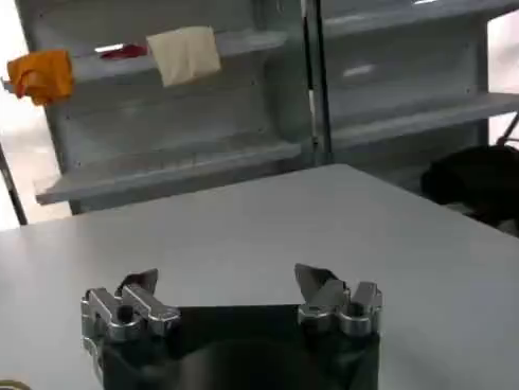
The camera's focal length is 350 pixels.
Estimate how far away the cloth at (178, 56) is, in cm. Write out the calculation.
True span: about 18.6 cm
Opposite edges: (157, 62), (215, 47)
Span in the image = sqrt((215 - 157)^2 + (62 - 47)^2) = 60 px
Depth = focal length * true span / span in the image = 350 * 18.6 / 60 = 108.5 cm
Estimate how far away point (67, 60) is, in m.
1.085
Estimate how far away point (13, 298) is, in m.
0.385
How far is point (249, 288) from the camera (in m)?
0.327
